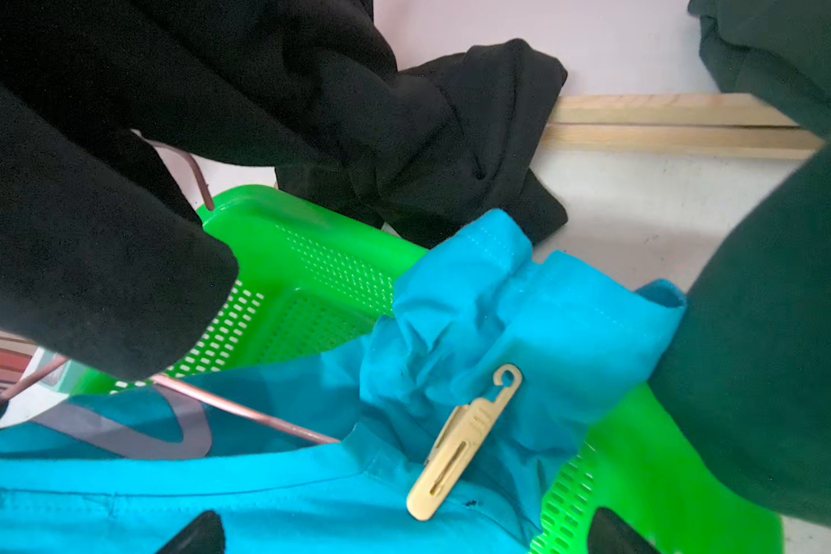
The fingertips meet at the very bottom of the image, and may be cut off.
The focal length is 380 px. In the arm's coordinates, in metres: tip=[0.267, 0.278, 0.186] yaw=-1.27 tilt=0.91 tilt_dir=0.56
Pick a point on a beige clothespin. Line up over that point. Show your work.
Beige clothespin: at (428, 487)
Going straight down, the gripper lands at: (472, 512)
Offset right in the picture ~ -0.016 m
Offset up in the picture ~ 0.009 m
Picture right, in the arm's axes = (cos(yaw), sin(yaw)) = (cos(-1.27), sin(-1.27)) = (0.296, -0.955)
Picture up, in the arm's axes = (-sin(yaw), cos(yaw)) = (0.955, 0.296)
Move = offset right * picture right + offset up * picture up = -0.016 * (0.296, -0.955) + 0.009 * (0.955, 0.296) = (0.004, 0.018) m
Goal = tip + move = (0.267, 0.278) + (0.004, 0.018) = (0.271, 0.296) m
Length of the move = sqrt(0.004**2 + 0.018**2) = 0.018 m
Lined up to begin with (within 0.02 m)? 0.018 < 0.02, so yes
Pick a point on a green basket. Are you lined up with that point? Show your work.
Green basket: at (331, 251)
Going straight down, the gripper lands at: (472, 512)
Offset right in the picture ~ -0.093 m
Offset up in the picture ~ 0.152 m
Picture right, in the arm's axes = (cos(yaw), sin(yaw)) = (cos(-1.27), sin(-1.27)) = (0.296, -0.955)
Picture up, in the arm's axes = (-sin(yaw), cos(yaw)) = (0.955, 0.296)
Move = offset right * picture right + offset up * picture up = -0.093 * (0.296, -0.955) + 0.152 * (0.955, 0.296) = (0.118, 0.134) m
Goal = tip + move = (0.267, 0.278) + (0.118, 0.134) = (0.385, 0.412) m
Length of the move = sqrt(0.118**2 + 0.134**2) = 0.179 m
Lined up (within 0.02 m)? 0.179 >= 0.02, so no
